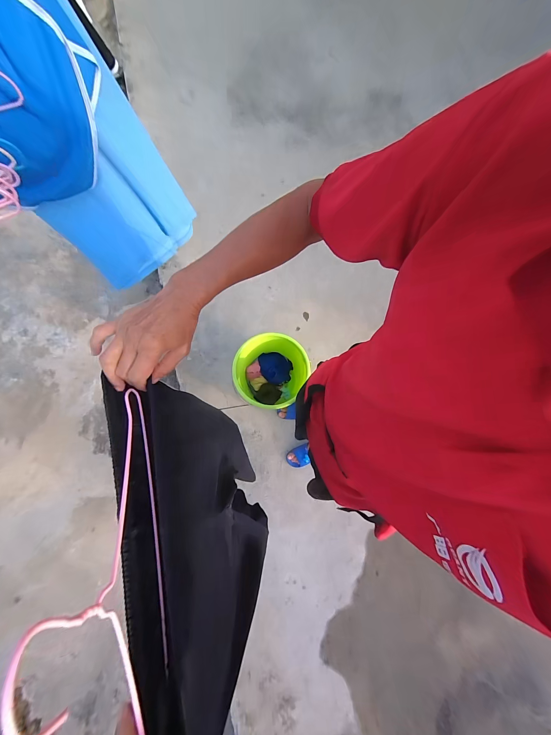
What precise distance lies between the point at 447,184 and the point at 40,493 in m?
2.253

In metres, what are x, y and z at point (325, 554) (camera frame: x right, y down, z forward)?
(0.251, 0.945, 1.334)

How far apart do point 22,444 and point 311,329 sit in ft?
6.287

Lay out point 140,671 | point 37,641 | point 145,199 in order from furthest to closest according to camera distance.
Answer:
point 37,641
point 145,199
point 140,671

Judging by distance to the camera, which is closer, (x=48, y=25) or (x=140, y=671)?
(x=140, y=671)

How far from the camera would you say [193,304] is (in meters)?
0.370

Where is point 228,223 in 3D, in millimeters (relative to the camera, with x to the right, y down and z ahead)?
(-318, -966, 1773)

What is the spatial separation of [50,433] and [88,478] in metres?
0.374

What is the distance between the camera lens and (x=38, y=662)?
142.4cm

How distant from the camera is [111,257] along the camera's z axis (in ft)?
2.499

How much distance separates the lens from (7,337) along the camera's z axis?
172.0cm

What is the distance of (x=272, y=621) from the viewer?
50.51 inches

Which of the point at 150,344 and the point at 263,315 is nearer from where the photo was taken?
the point at 150,344

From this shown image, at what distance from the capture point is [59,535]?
1.520 metres

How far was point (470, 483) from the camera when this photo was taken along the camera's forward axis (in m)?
0.214

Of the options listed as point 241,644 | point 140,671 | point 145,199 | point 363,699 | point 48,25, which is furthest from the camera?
point 363,699

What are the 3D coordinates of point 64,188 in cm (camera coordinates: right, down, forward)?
(-48.9, -41.5, 61.1)

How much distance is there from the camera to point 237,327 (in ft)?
5.204

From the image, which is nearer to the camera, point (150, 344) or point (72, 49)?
point (150, 344)

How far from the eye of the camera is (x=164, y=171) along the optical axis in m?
0.798

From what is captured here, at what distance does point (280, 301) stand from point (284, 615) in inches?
64.33

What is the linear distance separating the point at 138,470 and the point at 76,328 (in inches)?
74.85

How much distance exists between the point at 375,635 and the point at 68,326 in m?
2.479
